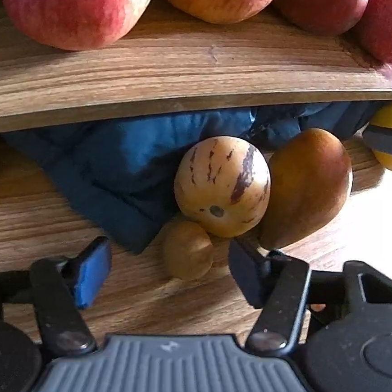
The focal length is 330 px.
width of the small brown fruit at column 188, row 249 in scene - 2.6 centimetres
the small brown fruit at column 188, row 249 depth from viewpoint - 15.5 centimetres
